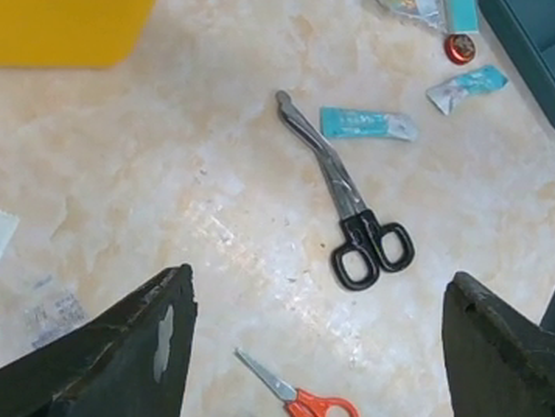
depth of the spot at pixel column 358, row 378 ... 0.43 meters
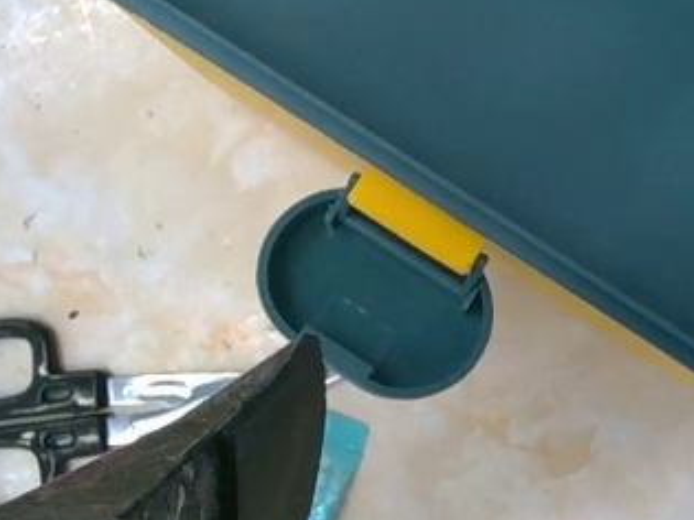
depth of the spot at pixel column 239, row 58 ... 0.18 meters
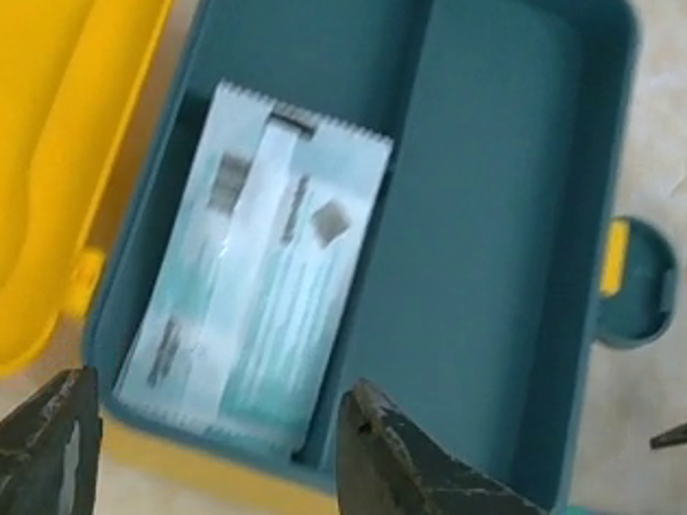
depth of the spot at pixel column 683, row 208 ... 0.52 meters
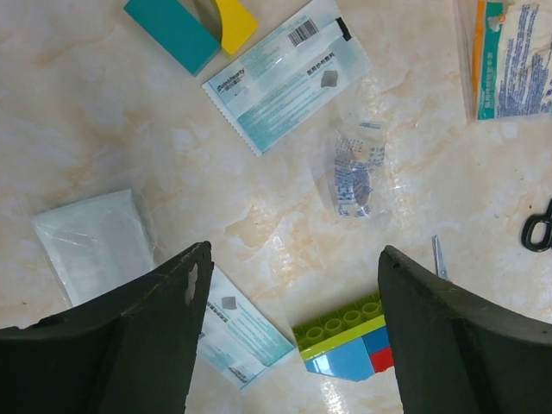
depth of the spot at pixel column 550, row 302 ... 0.34 meters
